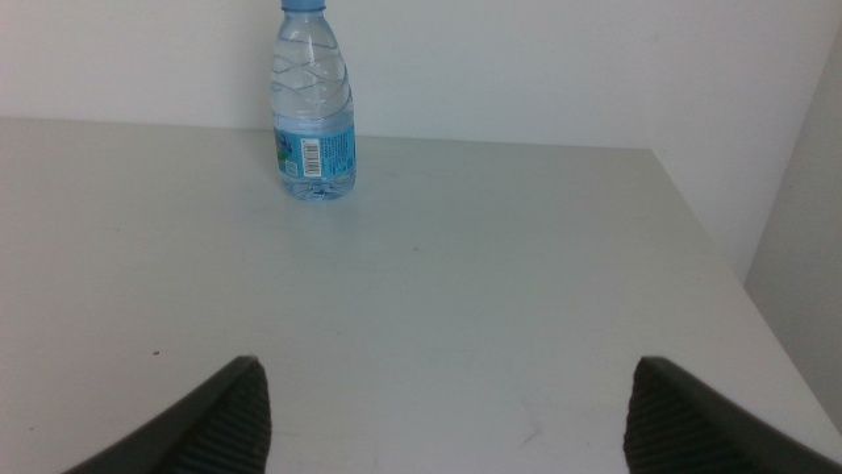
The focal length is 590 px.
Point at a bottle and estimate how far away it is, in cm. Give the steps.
Pixel: (311, 87)
Edge pixels: (273, 103), (351, 96)
Span in pixels = √((351 - 273)² + (103 - 96)²) = 78 px
True span ≈ 6.5 cm
Depth = focal length × true span / span in pixels = 590 × 6.5 / 78 = 49.2 cm
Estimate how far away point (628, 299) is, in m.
0.41
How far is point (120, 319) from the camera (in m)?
0.37
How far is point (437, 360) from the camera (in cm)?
35.0
